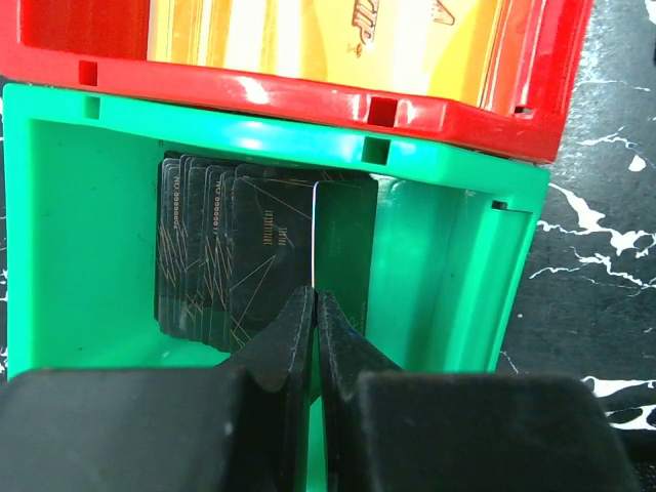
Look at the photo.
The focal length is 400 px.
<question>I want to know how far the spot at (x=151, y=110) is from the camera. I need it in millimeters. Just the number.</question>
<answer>119</answer>
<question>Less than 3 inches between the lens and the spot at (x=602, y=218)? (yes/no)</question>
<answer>No.</answer>
